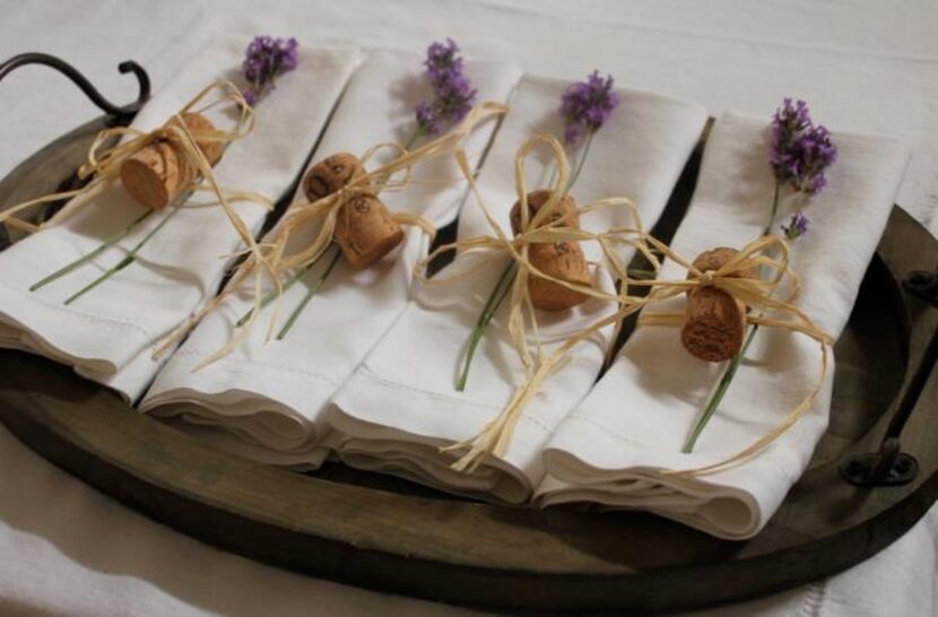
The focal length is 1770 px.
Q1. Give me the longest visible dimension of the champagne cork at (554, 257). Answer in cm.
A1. 5 centimetres

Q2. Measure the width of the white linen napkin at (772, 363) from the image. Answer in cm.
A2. 7 centimetres

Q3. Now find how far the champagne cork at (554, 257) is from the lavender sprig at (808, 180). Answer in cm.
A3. 12 centimetres

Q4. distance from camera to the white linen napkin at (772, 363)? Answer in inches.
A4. 25 inches

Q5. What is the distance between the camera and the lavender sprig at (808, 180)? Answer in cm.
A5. 71 centimetres

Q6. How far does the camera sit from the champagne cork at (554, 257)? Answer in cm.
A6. 67 centimetres

